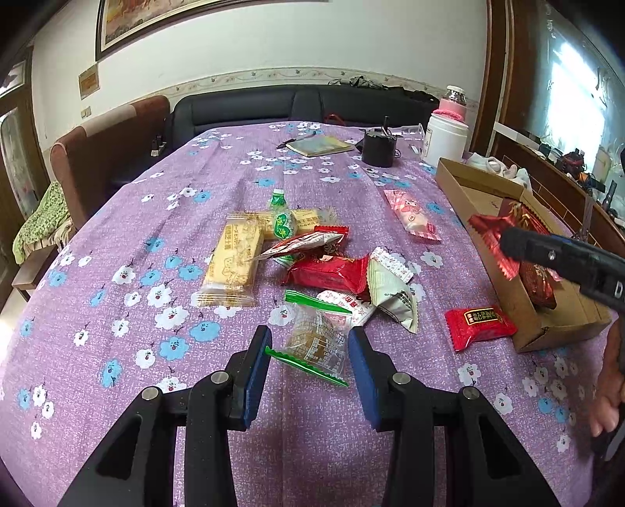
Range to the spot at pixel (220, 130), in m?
About 0.551 metres.
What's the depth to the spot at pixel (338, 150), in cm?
It's roughly 41.1 centimetres from the lens.
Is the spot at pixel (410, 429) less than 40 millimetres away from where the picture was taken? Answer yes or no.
No.
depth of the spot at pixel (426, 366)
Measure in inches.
It's roughly 5.3 inches from the lens.
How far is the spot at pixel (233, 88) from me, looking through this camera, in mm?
I'd say 1246 millimetres.
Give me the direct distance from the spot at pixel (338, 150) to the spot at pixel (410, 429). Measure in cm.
Just about 44.9 centimetres.
